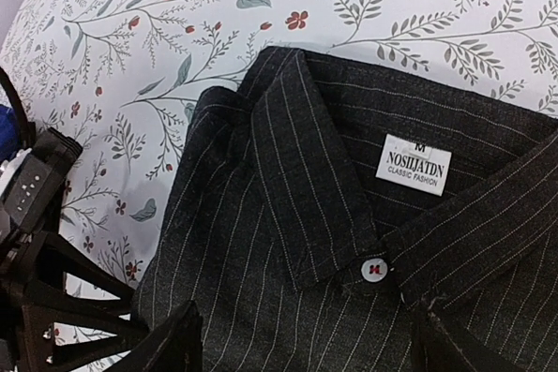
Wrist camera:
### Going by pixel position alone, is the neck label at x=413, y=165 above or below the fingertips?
above

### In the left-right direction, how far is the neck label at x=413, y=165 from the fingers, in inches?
right 2.0

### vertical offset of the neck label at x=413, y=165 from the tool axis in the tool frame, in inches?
up 0.9

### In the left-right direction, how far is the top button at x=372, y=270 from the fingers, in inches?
right 1.1

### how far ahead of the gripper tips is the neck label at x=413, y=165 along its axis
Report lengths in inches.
2.5

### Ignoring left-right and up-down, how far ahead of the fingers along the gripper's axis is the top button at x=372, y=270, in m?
0.032

